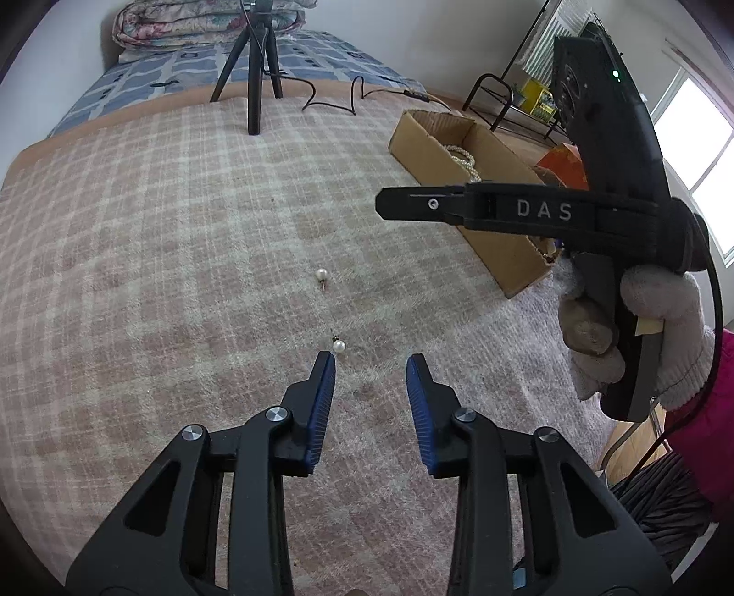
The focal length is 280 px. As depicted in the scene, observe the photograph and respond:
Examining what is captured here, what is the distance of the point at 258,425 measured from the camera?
7.0 centimetres

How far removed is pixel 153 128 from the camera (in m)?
0.26

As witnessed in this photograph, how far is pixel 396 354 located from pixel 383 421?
5.1cm

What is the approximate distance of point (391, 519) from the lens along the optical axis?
14.0 centimetres

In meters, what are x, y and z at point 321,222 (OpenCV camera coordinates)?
(-0.042, -0.060, 0.249)

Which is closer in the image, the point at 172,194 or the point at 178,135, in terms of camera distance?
the point at 172,194

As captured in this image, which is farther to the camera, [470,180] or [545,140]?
[545,140]

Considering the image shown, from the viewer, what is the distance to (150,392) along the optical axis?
134 millimetres

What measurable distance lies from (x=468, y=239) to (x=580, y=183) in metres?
1.58

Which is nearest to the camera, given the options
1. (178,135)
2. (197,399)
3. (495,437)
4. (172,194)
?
(495,437)

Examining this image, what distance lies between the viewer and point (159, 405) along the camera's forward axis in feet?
0.44

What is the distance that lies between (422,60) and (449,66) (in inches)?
9.89

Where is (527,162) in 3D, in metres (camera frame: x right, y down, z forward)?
(1.062, -0.844, 1.538)

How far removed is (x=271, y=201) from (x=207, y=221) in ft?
0.21

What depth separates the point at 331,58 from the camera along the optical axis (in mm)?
659

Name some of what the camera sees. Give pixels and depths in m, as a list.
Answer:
- pearl earrings (338, 345): 0.192 m

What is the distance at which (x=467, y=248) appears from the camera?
11.50 inches

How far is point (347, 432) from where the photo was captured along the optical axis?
0.544 feet
